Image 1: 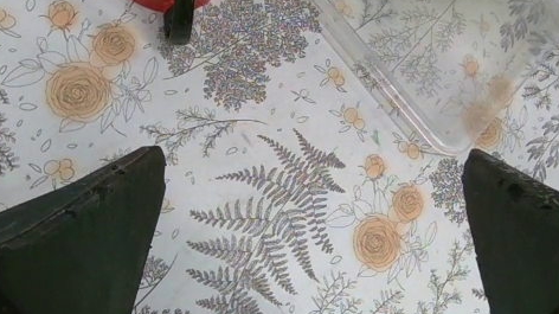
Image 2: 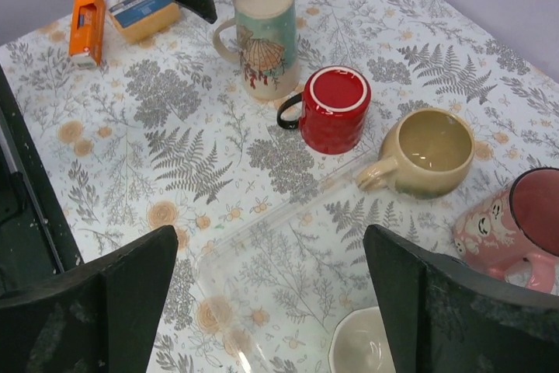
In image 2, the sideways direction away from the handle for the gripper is left.
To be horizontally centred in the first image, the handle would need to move right.
